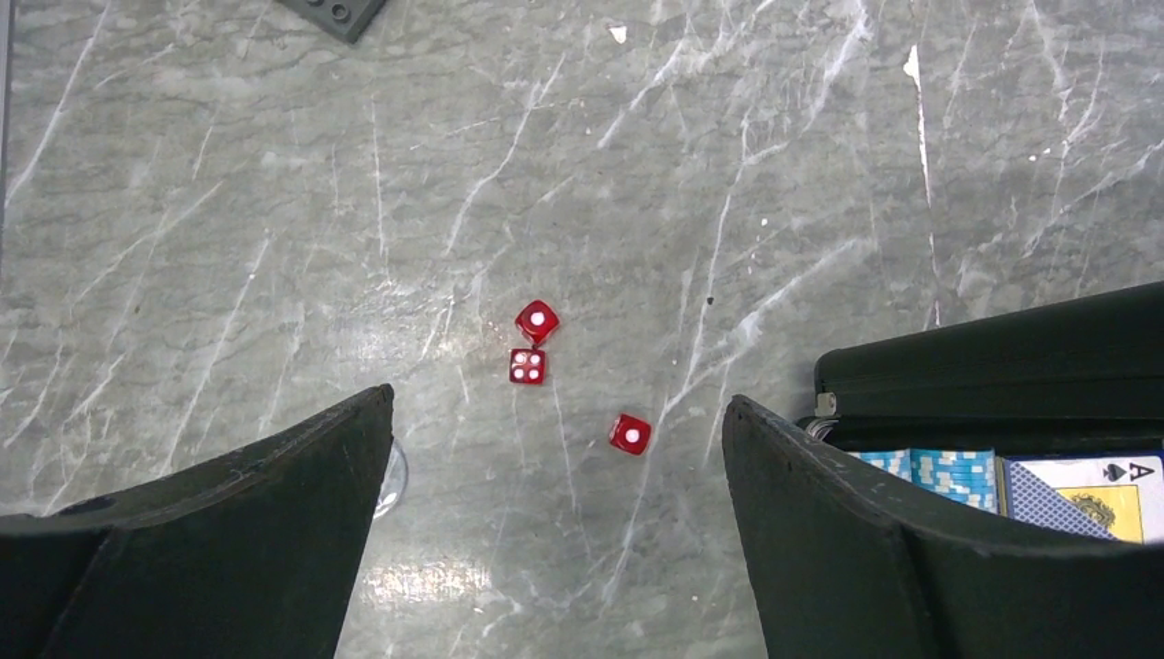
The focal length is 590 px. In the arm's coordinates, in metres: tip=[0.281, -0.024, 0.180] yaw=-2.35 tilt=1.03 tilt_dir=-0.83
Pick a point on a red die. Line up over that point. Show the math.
Red die: pixel (632, 429)
Spot straight below the gripper: (540, 409)
Error right in the image ≈ 0.046 m
Error up in the image ≈ -0.009 m
Image right, in the arm's axes = (cos(yaw), sin(yaw)) = (cos(-2.35), sin(-2.35)) = (-0.703, -0.711)
Image up, in the arm's axes = (-sin(yaw), cos(yaw)) = (0.711, -0.703)
Move = error right × image right + error up × image up = 0.046 × (-0.703, -0.711) + (-0.009) × (0.711, -0.703) = (-0.039, -0.026) m
New position = tip + move = (0.281, -0.024) + (-0.039, -0.026) = (0.242, -0.050) m
Length of the move = √((-0.039)² + (-0.026)²) = 0.047 m
Lined up already (within 0.02 m)? 0.047 ≥ 0.02, so no
